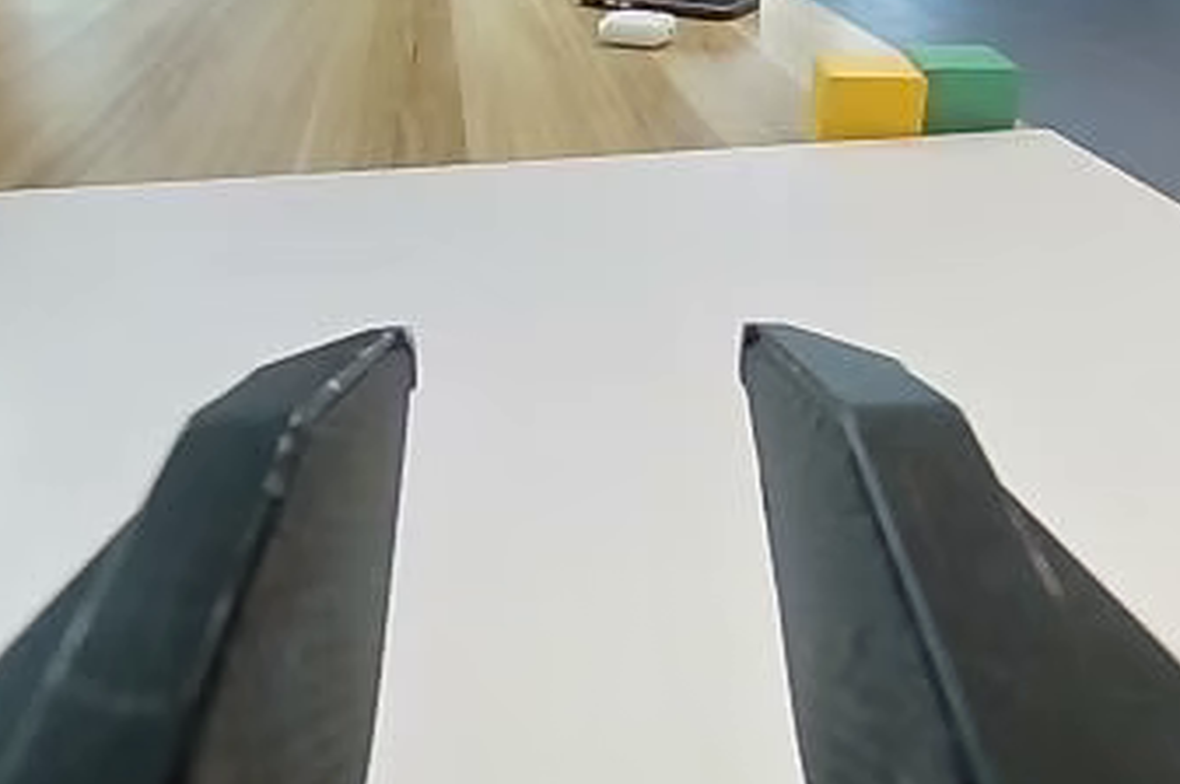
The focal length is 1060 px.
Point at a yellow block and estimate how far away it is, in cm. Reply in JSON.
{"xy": [866, 96], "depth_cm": 50.8}
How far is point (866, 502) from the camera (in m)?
0.067
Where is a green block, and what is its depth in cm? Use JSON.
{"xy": [975, 85], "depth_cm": 51.2}
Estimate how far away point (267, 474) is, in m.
0.068
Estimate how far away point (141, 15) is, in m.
0.810
